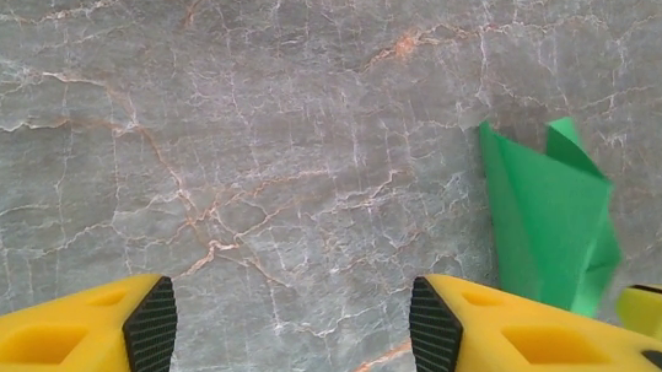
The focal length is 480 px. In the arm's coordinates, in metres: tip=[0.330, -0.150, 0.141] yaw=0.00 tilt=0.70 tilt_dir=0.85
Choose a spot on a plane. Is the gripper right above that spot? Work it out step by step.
Plane: at (549, 220)
Where the gripper would land: (151, 214)
Error right in the image ≈ 0.207 m
Error up in the image ≈ -0.015 m
Image right, in the arm's axes = (cos(yaw), sin(yaw)) = (cos(0.00), sin(0.00)) = (1.000, 0.000)
Image up, in the arm's axes = (-sin(yaw), cos(yaw)) = (0.000, 1.000)
Move = error right × image right + error up × image up = 0.207 × (1.000, 0.000) + (-0.015) × (0.000, 1.000) = (0.207, -0.015) m
Target = tip + move = (0.330, -0.150) + (0.207, -0.015) = (0.537, -0.165) m
Length of the move = √(0.207² + (-0.015)²) = 0.208 m
Lined up (within 0.02 m)? 0.208 ≥ 0.02, so no
